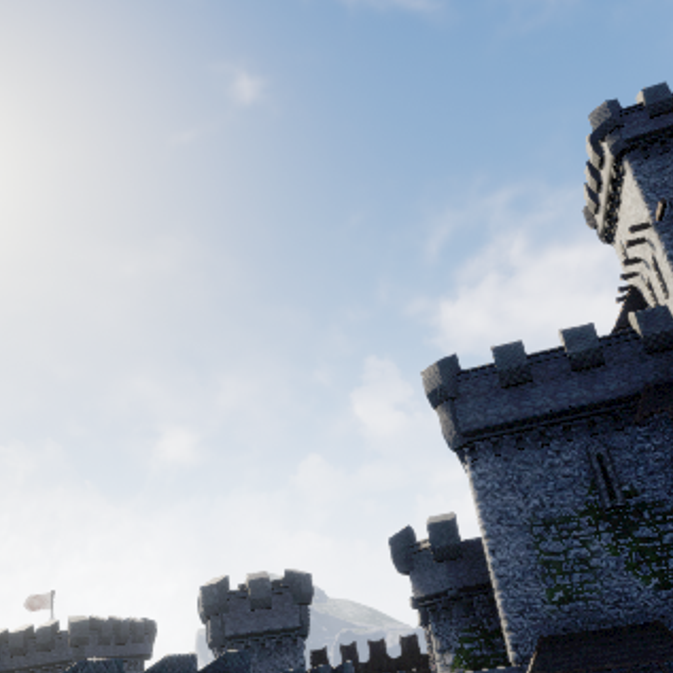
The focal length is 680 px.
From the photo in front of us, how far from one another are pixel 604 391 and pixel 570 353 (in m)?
2.08

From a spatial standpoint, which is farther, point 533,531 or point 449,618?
point 449,618

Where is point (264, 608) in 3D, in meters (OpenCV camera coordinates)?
(-4.53, 16.91, 41.41)

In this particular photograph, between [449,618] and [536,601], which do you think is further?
[449,618]

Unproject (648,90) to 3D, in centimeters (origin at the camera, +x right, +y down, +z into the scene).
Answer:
(1750, -1376, 3939)

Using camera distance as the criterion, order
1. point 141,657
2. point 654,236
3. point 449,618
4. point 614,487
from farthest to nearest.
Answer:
point 141,657
point 654,236
point 449,618
point 614,487

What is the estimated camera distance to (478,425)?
2971 cm

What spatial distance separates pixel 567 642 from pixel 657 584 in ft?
13.1

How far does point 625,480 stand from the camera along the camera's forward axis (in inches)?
1086

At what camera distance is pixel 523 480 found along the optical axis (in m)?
28.7

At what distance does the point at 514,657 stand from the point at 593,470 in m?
8.02

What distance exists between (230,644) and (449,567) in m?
16.2

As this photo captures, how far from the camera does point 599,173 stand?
1732 inches

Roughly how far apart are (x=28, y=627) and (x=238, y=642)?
22.8m

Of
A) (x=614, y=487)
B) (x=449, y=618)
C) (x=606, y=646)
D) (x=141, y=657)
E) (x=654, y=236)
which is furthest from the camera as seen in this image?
(x=141, y=657)

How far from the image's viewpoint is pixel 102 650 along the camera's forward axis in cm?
5339

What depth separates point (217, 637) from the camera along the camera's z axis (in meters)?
40.4

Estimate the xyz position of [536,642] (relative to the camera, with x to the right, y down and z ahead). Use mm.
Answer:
(7669, 11888, 26238)

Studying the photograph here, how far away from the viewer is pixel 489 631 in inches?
1231

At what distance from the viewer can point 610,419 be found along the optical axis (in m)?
28.7

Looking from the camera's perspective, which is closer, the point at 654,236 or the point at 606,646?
the point at 606,646

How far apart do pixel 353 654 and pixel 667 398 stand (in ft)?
86.7

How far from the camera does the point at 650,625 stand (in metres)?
25.4
